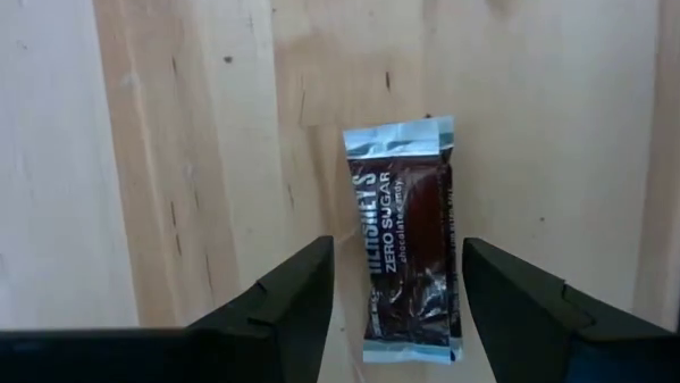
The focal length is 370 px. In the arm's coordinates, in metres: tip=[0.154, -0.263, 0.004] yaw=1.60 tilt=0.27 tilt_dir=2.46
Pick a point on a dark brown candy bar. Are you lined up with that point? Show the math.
Dark brown candy bar: at (405, 248)
Going straight down, the gripper lands at: (400, 252)
Gap right in the picture ~ -0.001 m
Gap up in the picture ~ 0.003 m
Picture right, in the arm's axes = (cos(yaw), sin(yaw)) = (cos(1.60), sin(1.60)) = (-0.029, 1.000)
Picture up, in the arm's axes = (-sin(yaw), cos(yaw)) = (-1.000, -0.029)
Move = gap right * picture right + gap up * picture up = -0.001 * (-0.029, 1.000) + 0.003 * (-1.000, -0.029) = (-0.003, -0.001) m
New position = tip + move = (0.154, -0.263) + (-0.003, -0.001) = (0.151, -0.264) m
Distance to move = sqrt((-0.003)**2 + (-0.001)**2) = 0.003 m
Lined up (within 0.02 m)? 0.003 < 0.02, so yes
